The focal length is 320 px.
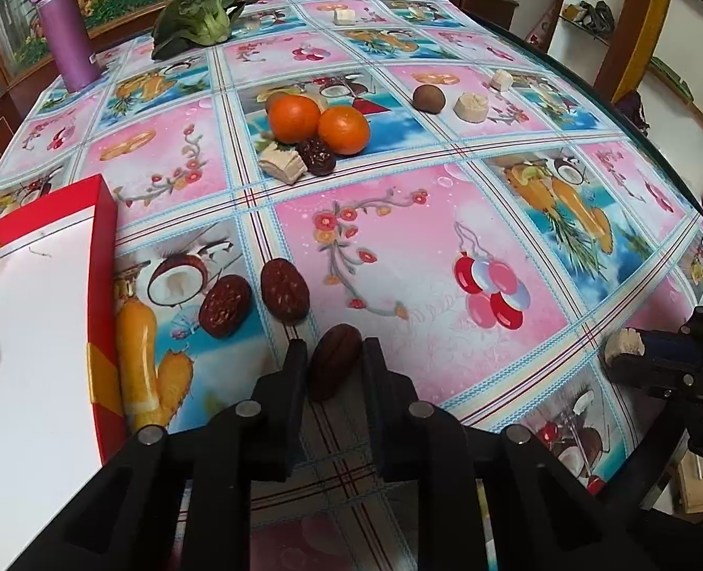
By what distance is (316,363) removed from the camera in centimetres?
11.8

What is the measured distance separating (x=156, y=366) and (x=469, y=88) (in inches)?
13.43

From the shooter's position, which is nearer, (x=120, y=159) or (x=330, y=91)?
(x=120, y=159)

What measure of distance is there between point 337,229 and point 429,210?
53 mm

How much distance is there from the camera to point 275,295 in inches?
5.07

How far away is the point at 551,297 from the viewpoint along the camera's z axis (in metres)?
0.150

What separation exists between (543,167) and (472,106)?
75 mm

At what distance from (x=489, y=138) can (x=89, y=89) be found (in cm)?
49.0

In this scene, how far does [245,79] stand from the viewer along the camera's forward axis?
0.243 metres

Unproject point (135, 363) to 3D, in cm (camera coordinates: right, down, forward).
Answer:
(-9.8, 3.8, 12.0)

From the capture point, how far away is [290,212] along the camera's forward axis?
0.166m

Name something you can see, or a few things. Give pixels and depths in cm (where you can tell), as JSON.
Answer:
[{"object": "red box", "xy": [22, 322]}, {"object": "worktop", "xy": [440, 248], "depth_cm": 16.0}, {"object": "dark date", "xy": [335, 363], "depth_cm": 11.8}]

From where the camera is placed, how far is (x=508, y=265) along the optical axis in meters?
0.158

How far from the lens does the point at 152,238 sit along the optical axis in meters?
0.153

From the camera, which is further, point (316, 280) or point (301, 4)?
point (301, 4)

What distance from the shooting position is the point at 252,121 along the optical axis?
0.208m

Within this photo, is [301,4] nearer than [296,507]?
No

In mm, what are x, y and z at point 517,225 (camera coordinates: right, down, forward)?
(101, -35, 174)
